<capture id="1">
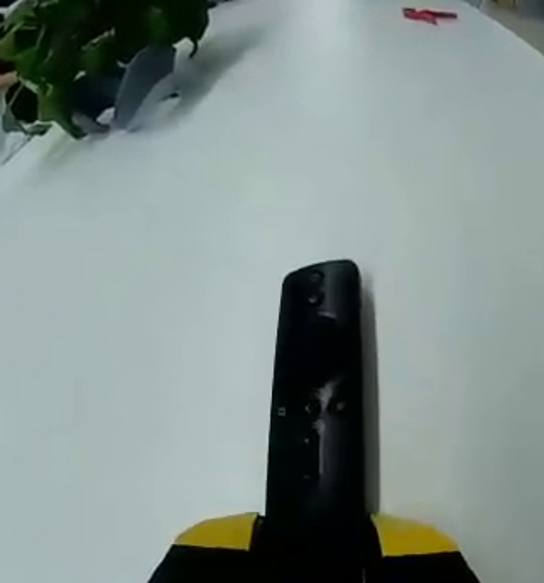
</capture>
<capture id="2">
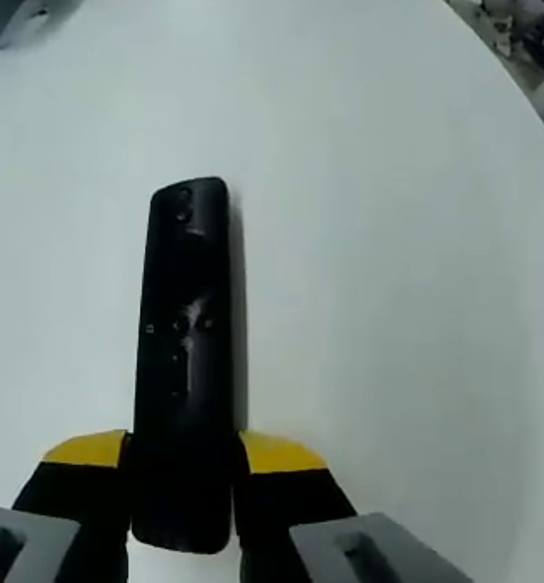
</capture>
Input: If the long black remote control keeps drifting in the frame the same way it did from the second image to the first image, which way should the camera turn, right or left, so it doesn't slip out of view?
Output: Right.
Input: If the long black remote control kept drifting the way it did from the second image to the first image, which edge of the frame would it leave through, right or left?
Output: Right.
